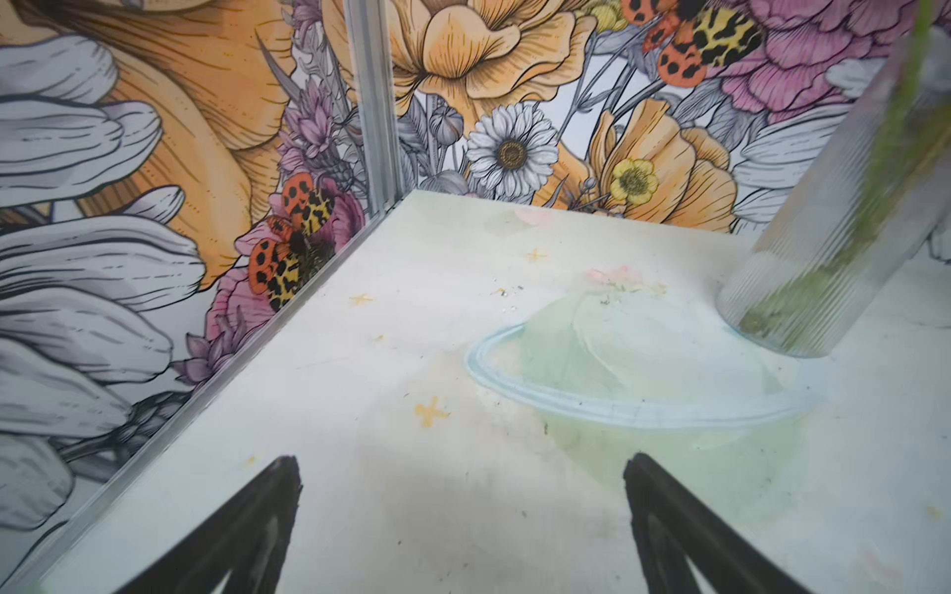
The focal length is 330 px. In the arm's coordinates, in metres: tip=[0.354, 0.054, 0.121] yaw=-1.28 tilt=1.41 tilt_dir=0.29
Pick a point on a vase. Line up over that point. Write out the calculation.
Vase: pixel (833, 263)
Spot straight below the gripper: below the picture
Error right in the picture ≈ 0.270 m
Error up in the picture ≈ 0.153 m
Picture right, in the arm's axes = (cos(yaw), sin(yaw)) = (cos(-1.28), sin(-1.28)) = (0.287, -0.958)
Picture up, in the arm's axes = (-sin(yaw), cos(yaw)) = (0.958, 0.287)
Move = error right × picture right + error up × picture up = 0.270 × (0.287, -0.958) + 0.153 × (0.958, 0.287) = (0.224, -0.215) m
Goal = tip + move = (0.354, 0.054) + (0.224, -0.215) = (0.578, -0.161) m
Length of the move = √(0.224² + (-0.215)²) = 0.310 m
Lined up to begin with (within 0.02 m)? 0.310 ≥ 0.02, so no
